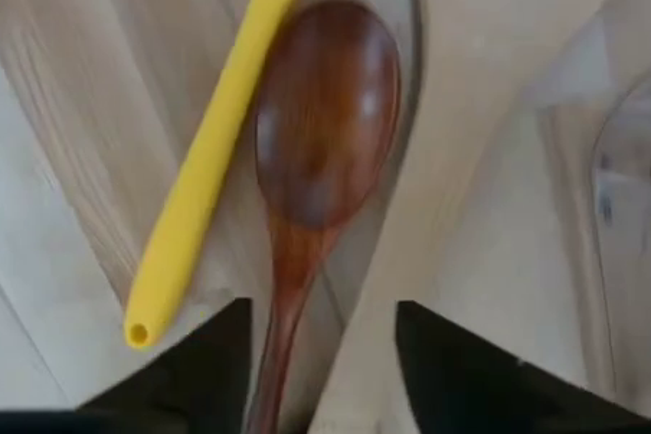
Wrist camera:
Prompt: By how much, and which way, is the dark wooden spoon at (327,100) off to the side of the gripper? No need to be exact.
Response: 2 millimeters right.

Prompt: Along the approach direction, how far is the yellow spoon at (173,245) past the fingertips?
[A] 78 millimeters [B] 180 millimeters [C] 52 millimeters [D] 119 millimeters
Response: C

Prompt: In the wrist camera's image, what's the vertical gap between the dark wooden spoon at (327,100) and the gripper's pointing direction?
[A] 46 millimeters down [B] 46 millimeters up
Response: B

